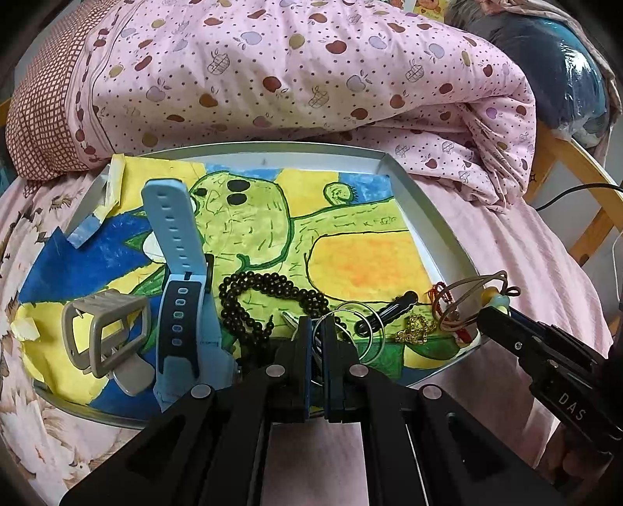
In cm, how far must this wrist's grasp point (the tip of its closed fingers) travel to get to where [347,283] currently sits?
6.4

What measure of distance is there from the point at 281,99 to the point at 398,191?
0.550ft

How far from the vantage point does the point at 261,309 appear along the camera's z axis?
0.16 meters

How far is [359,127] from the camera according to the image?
307 mm

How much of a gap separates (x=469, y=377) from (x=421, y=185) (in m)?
0.26

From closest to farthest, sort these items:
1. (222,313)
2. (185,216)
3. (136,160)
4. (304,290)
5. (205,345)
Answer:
(185,216) < (205,345) < (222,313) < (304,290) < (136,160)

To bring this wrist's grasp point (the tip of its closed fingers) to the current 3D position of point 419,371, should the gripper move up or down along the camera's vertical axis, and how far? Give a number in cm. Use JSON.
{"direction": "down", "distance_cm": 4.1}

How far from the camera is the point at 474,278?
169mm

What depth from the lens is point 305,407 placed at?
0.07 meters

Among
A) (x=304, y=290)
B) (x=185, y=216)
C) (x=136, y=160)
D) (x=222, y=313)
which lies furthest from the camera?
(x=136, y=160)

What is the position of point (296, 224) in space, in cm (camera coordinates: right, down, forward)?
(-1.4, -3.4, 21.4)

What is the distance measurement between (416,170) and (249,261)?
264 millimetres

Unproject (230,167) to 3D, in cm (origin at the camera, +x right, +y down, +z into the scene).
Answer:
(-9.3, -10.6, 24.4)

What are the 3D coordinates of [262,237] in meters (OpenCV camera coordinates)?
(-0.042, -0.021, 0.198)

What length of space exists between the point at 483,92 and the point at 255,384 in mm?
379

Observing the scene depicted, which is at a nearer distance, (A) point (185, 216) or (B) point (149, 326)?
(A) point (185, 216)

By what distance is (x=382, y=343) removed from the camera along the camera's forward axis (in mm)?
157

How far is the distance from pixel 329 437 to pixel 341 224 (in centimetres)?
17.8

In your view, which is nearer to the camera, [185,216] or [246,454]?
[246,454]

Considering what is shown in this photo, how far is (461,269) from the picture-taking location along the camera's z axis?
0.625ft

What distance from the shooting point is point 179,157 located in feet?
0.71

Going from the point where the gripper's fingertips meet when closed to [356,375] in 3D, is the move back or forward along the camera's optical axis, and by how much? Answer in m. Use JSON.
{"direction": "back", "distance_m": 0.053}

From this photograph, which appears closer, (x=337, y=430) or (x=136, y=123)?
(x=337, y=430)

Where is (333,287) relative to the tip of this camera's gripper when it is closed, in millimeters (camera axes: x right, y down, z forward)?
(16, -16, 50)

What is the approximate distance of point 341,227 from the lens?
22.1 cm

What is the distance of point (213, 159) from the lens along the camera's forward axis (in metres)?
0.23
